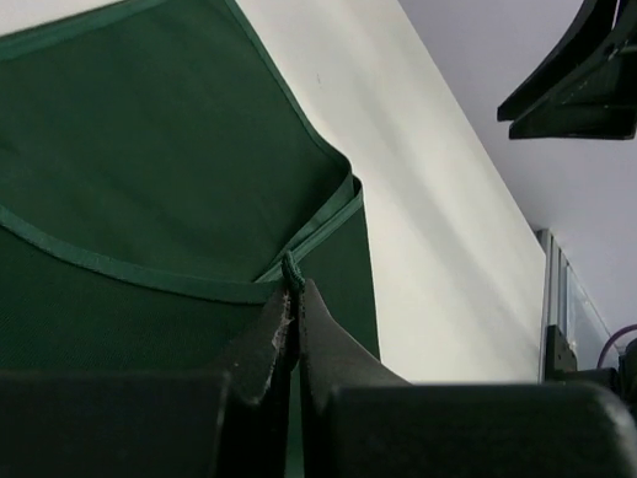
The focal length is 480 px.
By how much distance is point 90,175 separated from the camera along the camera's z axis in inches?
8.79

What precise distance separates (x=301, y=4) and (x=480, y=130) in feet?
1.34

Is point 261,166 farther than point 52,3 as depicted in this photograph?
Yes

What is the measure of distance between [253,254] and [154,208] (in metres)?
0.07

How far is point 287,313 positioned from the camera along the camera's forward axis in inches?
4.65

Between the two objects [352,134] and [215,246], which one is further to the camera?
[352,134]

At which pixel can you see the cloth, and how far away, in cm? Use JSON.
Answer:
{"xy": [118, 143], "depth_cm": 24.0}

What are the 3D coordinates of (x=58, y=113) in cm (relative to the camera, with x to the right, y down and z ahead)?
(-12.3, -5.9, 22.0)

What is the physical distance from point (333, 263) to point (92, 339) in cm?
16.6

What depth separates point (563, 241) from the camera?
806 mm

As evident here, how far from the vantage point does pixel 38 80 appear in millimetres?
217

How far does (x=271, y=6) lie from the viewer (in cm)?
38.8

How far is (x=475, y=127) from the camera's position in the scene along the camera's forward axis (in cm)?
74.0

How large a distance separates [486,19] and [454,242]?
0.34m

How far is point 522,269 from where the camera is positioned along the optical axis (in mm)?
646

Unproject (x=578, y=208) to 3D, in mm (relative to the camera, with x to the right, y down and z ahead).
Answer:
(405, -48, 764)

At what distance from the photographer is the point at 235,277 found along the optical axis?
0.27 metres

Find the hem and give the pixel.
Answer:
(292, 268)

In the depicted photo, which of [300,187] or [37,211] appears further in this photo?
[300,187]
